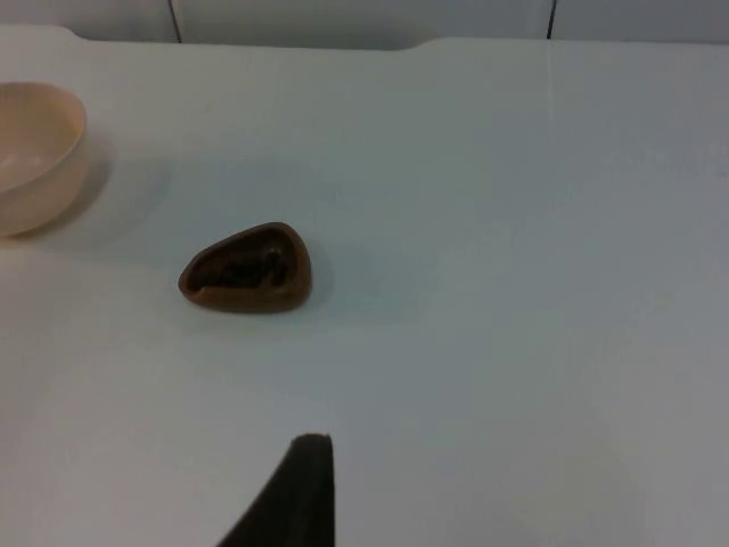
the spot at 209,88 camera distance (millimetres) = 689
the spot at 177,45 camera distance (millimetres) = 744
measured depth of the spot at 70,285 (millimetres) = 524
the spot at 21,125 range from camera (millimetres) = 598
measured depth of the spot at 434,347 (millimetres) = 473
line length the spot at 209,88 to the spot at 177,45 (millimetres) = 95
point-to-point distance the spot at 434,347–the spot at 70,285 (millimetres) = 276
